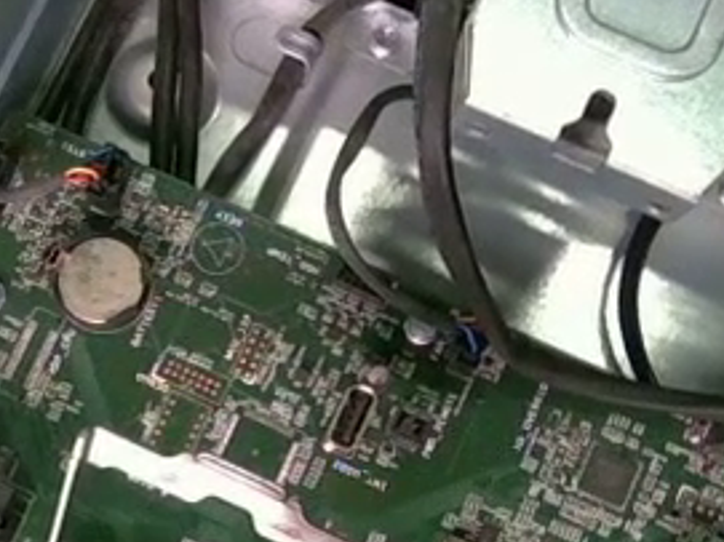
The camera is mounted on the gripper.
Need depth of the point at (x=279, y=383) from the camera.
24.1 centimeters.
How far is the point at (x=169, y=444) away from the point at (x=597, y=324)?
10.6 centimeters.
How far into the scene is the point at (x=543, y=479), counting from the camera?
24.1 centimeters.
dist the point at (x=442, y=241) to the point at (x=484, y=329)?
3.0 centimeters.
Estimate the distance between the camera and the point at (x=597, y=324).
26.3 centimeters.
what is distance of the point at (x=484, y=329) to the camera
22.0 centimeters.
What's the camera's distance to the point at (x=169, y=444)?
23.6 centimeters.
